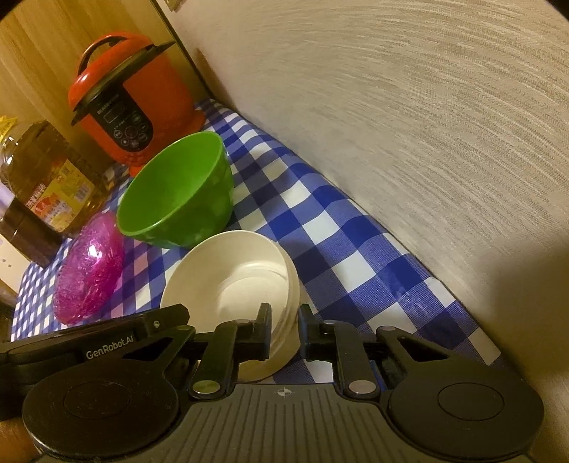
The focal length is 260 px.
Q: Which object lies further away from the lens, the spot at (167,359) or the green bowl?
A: The green bowl
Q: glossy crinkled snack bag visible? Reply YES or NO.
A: NO
